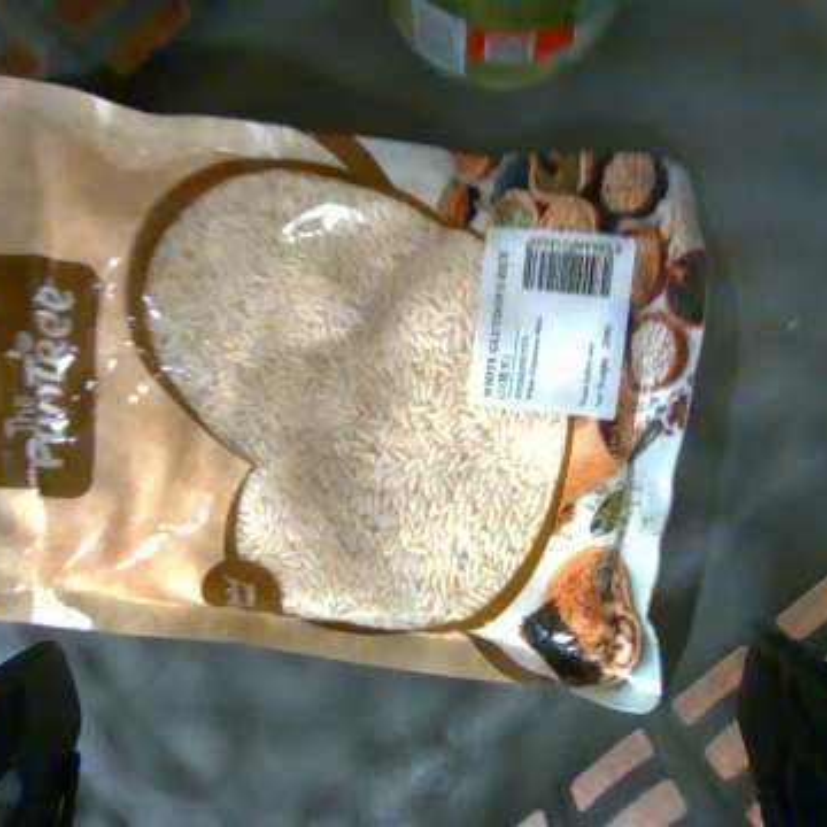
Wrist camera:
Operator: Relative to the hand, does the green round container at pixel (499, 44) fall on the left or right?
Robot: For the green round container at pixel (499, 44), it's right.
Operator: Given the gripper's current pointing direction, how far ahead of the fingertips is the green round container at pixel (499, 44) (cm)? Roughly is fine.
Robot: About 14 centimetres, forward only.
